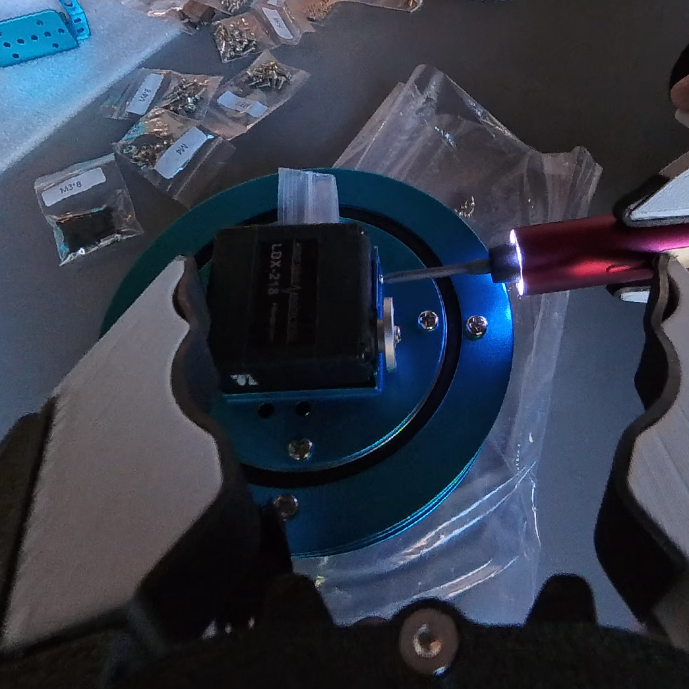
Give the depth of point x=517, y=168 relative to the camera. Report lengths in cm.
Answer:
That's 25.9 centimetres.
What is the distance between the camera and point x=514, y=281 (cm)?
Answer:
I'd estimate 14.5 centimetres.
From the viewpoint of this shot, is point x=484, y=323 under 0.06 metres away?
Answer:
No.
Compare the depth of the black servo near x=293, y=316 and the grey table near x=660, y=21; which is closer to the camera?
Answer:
It looks like the black servo is nearer.
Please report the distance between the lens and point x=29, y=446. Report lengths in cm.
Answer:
About 8.7 centimetres from the camera.
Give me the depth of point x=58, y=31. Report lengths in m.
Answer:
It's about 0.317 metres away.
